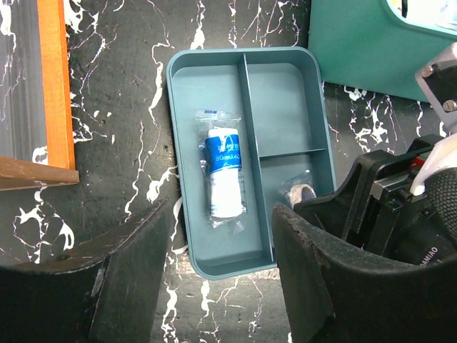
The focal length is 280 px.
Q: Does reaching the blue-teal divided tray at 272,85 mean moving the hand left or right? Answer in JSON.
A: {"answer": "right"}
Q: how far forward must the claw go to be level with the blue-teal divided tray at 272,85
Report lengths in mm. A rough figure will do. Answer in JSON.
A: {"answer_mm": 188}
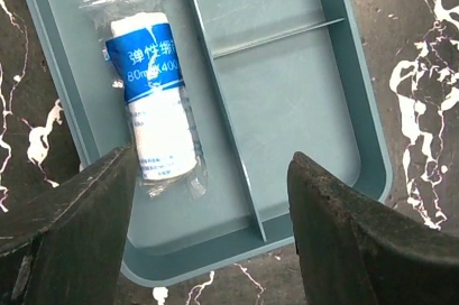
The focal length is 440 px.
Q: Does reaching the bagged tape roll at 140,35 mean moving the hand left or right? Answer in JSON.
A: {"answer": "left"}
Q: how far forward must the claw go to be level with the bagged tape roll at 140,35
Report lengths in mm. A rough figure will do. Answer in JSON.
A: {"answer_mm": 83}
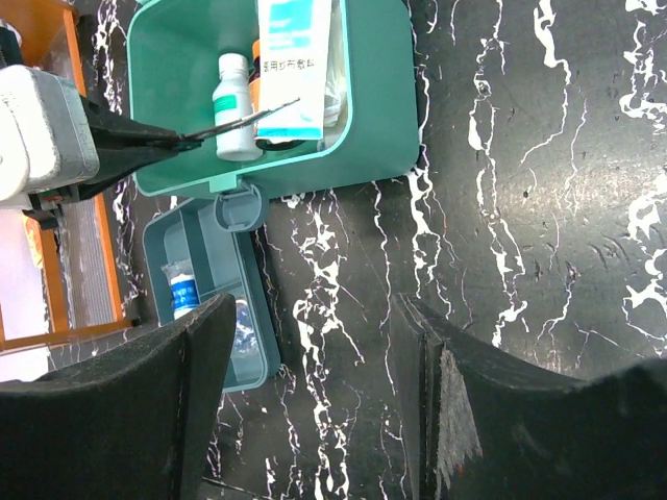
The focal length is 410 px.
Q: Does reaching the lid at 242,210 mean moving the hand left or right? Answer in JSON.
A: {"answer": "left"}
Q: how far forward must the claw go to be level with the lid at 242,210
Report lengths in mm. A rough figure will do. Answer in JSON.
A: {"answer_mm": 135}
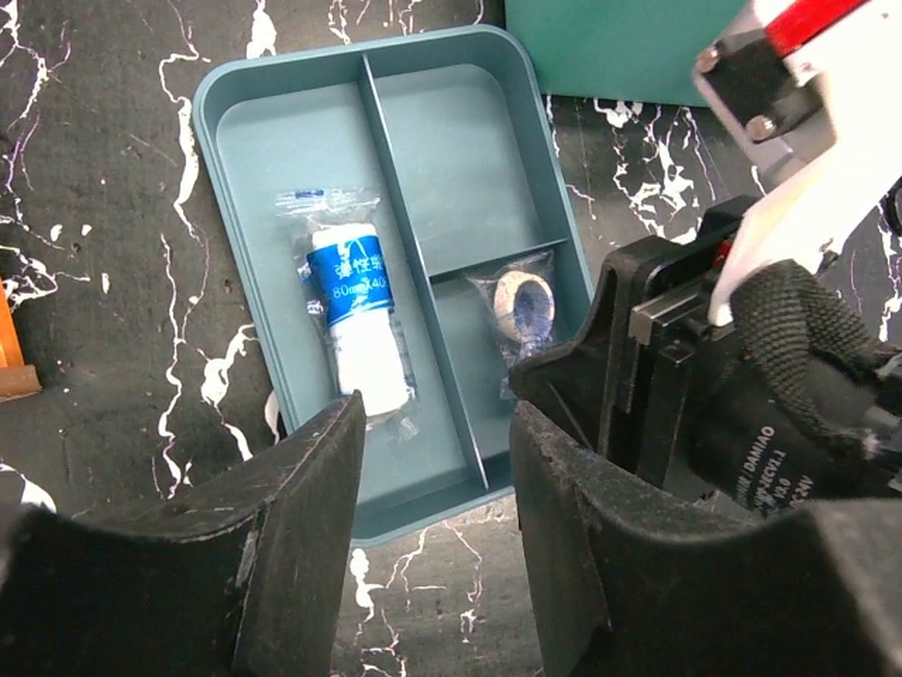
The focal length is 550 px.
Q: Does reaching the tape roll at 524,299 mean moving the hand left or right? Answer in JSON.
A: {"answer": "right"}
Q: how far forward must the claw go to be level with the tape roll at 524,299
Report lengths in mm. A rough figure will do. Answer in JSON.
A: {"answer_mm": 109}
